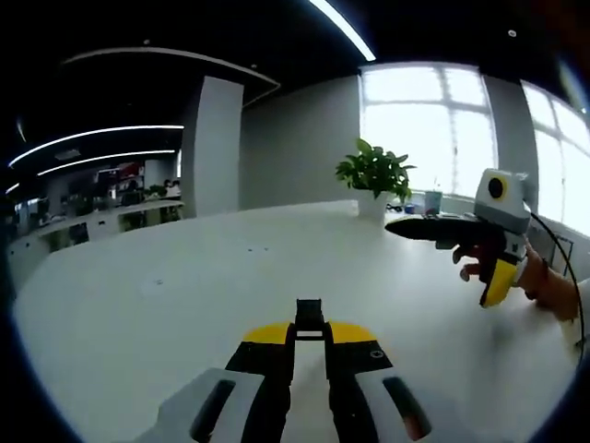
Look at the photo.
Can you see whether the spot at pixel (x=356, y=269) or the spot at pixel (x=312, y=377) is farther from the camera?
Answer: spot at pixel (x=356, y=269)
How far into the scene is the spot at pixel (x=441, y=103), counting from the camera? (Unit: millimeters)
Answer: 1389
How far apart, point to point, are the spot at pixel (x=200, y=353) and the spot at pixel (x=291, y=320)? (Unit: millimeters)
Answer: 95
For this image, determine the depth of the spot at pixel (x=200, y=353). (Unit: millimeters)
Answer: 123
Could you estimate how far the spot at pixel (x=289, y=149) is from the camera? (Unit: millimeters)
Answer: 2656
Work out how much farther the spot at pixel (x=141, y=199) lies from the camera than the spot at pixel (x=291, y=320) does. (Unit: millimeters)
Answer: 2463
